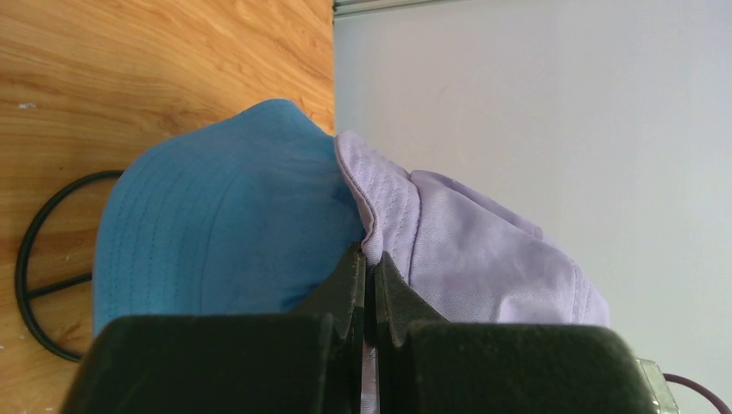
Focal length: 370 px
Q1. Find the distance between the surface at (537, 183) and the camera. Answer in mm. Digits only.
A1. 716

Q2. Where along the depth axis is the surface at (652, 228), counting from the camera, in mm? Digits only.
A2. 666

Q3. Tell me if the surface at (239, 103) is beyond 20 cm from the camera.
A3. Yes.

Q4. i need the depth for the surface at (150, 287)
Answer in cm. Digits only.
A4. 17.3

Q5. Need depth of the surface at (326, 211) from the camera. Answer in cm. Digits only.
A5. 17.0

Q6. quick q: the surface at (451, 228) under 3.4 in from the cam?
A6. No.

